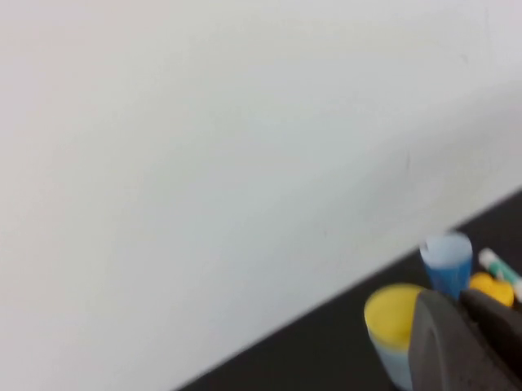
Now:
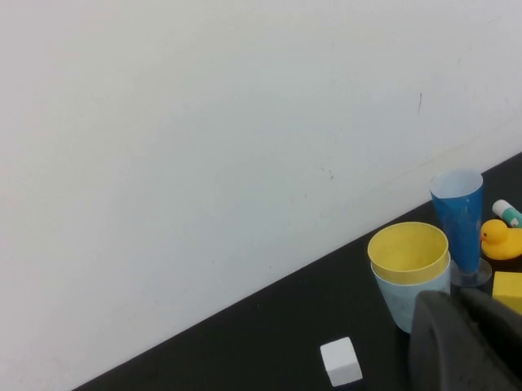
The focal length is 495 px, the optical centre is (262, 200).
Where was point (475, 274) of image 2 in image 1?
hidden
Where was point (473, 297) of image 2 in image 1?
on the gripper
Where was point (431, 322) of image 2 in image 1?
on the gripper
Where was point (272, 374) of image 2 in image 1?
out of view
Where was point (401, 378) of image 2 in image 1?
out of view
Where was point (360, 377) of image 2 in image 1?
out of view
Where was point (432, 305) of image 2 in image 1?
on the gripper
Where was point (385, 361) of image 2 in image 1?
out of view
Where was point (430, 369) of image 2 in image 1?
on the gripper
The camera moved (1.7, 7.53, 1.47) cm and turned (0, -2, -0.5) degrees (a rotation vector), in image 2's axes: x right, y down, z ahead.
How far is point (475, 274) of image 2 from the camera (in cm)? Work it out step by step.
In image 1: hidden, so can't triangulate
Depth by eye ≈ 59.5 cm
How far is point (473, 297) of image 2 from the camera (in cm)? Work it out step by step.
In image 1: it moves with the camera, so can't triangulate
Depth by eye ≈ 10.9 cm
